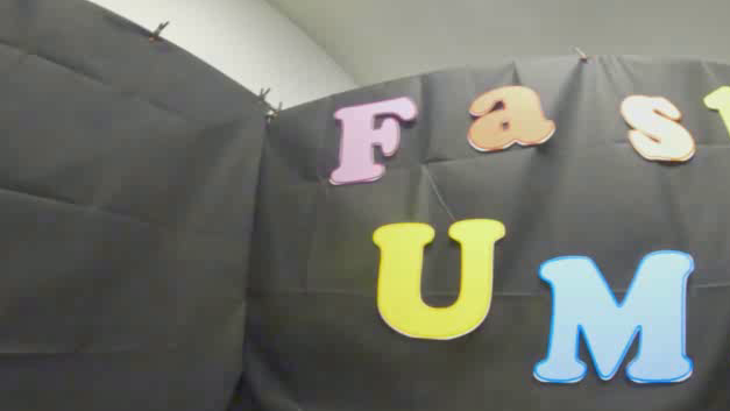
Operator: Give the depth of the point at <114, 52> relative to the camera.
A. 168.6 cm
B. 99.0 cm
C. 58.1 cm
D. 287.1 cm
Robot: B
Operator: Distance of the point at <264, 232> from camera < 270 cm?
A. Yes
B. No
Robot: A
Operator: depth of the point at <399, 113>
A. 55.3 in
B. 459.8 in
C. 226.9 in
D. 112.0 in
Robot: A
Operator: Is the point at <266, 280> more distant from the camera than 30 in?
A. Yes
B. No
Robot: A
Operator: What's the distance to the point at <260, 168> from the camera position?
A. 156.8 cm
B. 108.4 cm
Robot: A
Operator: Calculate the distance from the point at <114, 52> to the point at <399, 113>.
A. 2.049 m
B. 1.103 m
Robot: B
